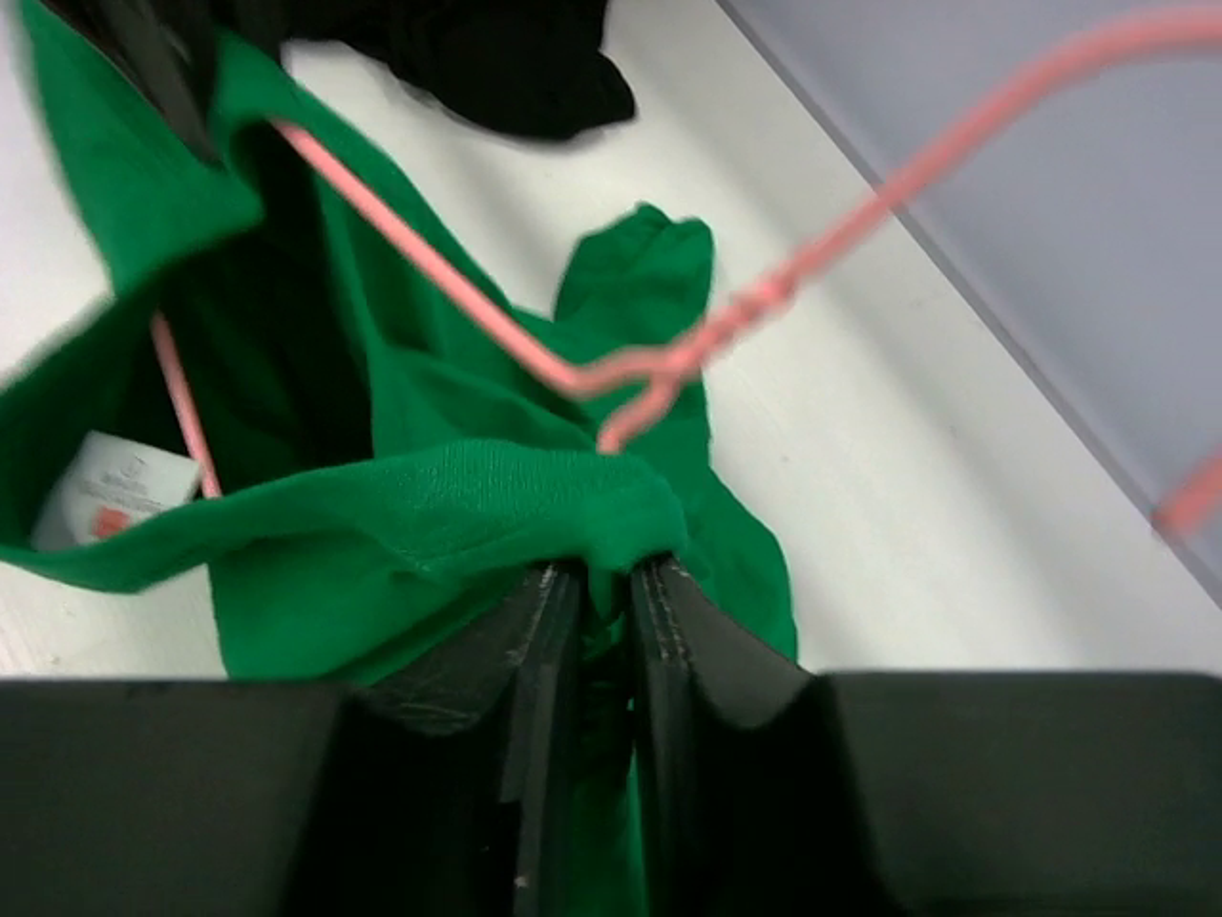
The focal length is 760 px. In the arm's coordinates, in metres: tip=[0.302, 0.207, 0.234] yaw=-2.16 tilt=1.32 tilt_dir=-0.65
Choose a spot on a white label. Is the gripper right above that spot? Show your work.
White label: at (121, 482)
Where the gripper would land: (604, 560)
Offset right in the image ≈ -0.110 m
Offset up in the image ≈ 0.028 m
Image right, in the arm's axes = (cos(yaw), sin(yaw)) = (cos(-2.16), sin(-2.16)) = (-0.556, -0.831)
Image up, in the arm's axes = (-sin(yaw), cos(yaw)) = (0.831, -0.556)
Move = offset right · image right + offset up · image up = -0.110 · (-0.556, -0.831) + 0.028 · (0.831, -0.556) = (0.084, 0.076) m
Goal = tip + move = (0.302, 0.207) + (0.084, 0.076) = (0.386, 0.283) m
Length of the move = √(0.084² + 0.076²) = 0.113 m
Lined up (within 0.02 m)? 0.113 ≥ 0.02, so no
